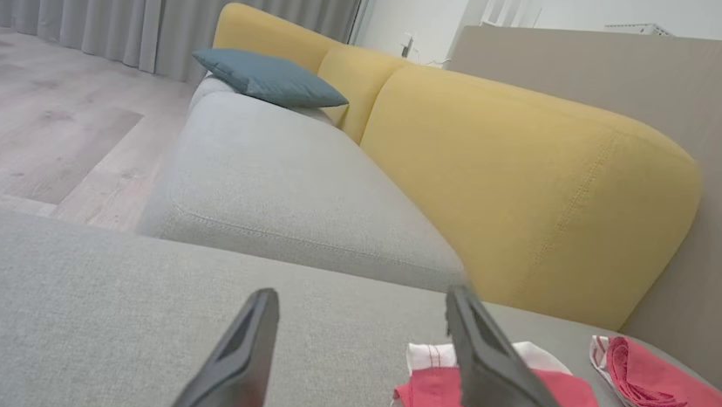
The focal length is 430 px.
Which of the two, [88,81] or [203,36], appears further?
[203,36]

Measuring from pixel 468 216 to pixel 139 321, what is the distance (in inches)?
28.81

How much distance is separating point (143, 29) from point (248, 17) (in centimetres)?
113.3

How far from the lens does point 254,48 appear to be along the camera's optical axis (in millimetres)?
2753

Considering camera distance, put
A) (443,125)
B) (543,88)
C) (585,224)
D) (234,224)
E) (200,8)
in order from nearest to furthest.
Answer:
(234,224), (585,224), (443,125), (543,88), (200,8)

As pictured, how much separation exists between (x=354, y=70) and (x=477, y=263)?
56.62 inches

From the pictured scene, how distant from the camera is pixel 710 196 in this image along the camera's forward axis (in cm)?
79.2

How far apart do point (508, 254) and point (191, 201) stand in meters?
0.547

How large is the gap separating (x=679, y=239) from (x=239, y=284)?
0.787 m

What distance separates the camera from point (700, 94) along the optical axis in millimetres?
869

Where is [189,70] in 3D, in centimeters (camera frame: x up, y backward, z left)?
(104.8, -353.1, 136.2)

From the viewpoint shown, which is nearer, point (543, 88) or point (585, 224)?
point (585, 224)

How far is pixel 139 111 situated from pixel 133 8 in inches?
57.14

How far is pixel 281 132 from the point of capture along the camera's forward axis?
115.7 cm

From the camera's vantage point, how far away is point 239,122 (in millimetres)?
1094

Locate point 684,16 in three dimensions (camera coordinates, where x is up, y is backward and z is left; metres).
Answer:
(0.531, -1.257, -0.917)

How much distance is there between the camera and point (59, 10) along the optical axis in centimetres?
317.7

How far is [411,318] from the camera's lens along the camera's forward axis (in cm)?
43.5

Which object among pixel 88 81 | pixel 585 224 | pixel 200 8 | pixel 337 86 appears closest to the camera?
pixel 585 224

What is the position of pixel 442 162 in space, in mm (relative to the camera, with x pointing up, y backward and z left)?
(100, -1084, -202)

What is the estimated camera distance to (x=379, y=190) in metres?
0.974

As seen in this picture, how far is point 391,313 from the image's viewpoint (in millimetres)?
433
